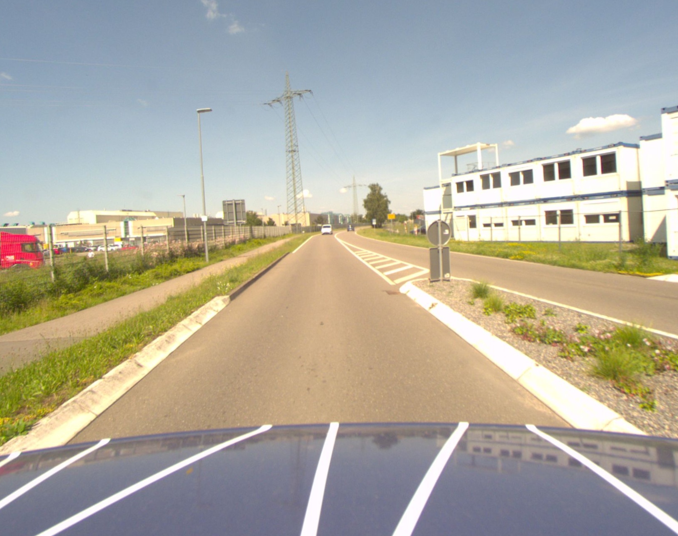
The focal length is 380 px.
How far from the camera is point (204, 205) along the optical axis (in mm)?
19466

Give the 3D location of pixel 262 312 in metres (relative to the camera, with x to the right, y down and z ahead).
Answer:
(-1.56, 0.86, 7.80)

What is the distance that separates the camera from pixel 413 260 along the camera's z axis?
1651cm

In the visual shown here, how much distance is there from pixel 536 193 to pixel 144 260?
23.6m

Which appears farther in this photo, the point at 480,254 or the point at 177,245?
the point at 177,245

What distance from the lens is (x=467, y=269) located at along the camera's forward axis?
12840mm

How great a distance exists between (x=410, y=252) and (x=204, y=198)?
1131 centimetres

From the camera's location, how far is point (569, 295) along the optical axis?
324 inches

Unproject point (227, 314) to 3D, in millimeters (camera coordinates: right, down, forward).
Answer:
(-2248, 896, 7731)

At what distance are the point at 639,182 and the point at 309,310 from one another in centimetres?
2316

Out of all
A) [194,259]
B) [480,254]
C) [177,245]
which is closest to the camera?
[480,254]

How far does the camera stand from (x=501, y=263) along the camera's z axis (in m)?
14.1

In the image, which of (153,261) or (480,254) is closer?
(153,261)

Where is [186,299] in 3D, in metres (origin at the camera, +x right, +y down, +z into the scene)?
(-3.50, 0.68, 8.80)

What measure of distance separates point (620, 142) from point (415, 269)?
16186 mm

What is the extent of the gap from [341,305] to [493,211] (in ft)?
77.8

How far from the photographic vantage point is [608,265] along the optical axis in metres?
10.8

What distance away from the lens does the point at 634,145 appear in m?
21.1

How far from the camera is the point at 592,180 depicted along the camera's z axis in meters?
22.1

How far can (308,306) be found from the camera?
26.8ft

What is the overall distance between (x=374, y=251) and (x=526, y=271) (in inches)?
448

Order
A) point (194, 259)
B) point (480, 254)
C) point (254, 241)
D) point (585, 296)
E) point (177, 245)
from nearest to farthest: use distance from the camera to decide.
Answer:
point (585, 296) → point (480, 254) → point (177, 245) → point (194, 259) → point (254, 241)

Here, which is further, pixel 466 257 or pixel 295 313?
pixel 466 257
